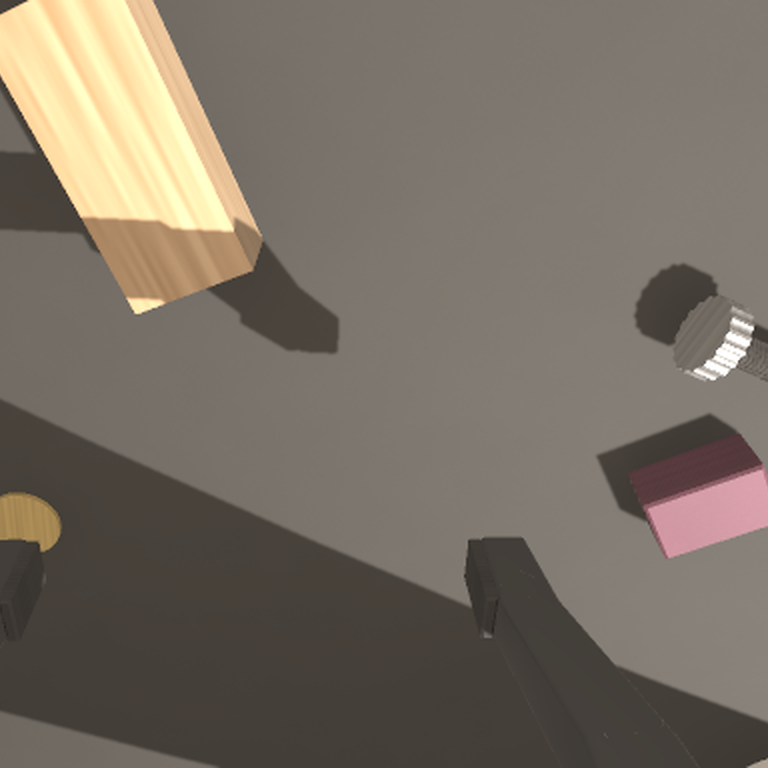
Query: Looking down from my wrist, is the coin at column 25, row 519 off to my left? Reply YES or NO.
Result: YES
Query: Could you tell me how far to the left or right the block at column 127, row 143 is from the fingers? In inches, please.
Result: Left 1.0 in
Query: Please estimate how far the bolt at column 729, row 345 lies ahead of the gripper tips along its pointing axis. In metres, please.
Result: 0.033 m
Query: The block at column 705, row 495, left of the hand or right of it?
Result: Right
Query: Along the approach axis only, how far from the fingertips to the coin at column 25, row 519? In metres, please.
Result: 0.064 m
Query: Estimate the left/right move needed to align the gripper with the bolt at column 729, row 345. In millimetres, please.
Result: Right 103 mm
